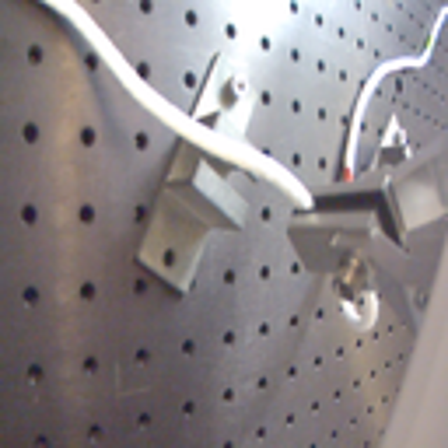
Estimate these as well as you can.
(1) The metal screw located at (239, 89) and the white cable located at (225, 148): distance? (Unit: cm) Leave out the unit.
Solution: 5.9
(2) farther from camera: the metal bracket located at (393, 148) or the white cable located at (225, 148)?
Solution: metal bracket
